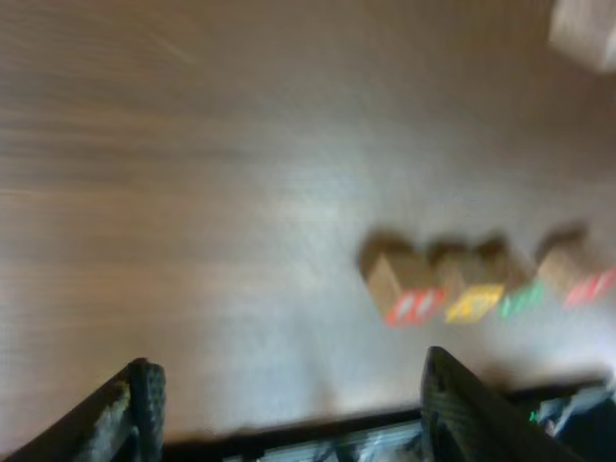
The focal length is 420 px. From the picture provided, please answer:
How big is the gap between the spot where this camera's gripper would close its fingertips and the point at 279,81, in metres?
0.11

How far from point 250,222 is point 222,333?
99 millimetres

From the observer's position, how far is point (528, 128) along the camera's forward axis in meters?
0.22

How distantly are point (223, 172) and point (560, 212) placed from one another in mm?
227

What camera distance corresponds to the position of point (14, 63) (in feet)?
0.41

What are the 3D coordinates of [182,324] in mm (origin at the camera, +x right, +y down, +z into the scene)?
(-77, 57, 249)

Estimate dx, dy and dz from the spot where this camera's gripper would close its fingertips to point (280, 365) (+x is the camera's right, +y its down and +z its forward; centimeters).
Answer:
(-1.4, 7.1, 23.0)

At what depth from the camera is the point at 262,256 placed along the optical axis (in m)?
0.23

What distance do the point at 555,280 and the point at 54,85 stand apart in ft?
1.11

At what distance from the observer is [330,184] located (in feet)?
0.67

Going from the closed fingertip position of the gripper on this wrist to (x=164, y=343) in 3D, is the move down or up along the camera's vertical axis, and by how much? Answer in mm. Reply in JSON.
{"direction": "down", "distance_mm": 37}

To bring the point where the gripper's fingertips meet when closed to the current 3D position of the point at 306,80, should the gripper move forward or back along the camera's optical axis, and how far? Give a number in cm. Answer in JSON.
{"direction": "forward", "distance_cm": 6.7}

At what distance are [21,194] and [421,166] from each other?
0.594ft

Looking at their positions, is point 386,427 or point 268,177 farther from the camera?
point 386,427

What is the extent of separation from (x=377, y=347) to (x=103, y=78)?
290mm

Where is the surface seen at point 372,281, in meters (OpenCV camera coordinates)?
(0.040, 0.032, 0.268)

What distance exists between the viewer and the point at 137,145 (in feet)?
0.52

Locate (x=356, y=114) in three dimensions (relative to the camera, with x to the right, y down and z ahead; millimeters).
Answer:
(20, -50, 180)

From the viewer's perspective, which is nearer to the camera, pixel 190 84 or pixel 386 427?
pixel 190 84

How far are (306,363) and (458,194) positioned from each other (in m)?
0.18

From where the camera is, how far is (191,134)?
0.16 metres

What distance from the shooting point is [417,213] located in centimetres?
24.0

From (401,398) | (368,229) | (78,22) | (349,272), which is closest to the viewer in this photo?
(78,22)

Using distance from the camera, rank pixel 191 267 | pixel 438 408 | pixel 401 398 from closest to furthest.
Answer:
pixel 438 408, pixel 191 267, pixel 401 398

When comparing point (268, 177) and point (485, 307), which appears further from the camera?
point (485, 307)

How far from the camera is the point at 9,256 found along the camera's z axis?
0.18 metres

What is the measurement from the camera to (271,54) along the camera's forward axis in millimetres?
150
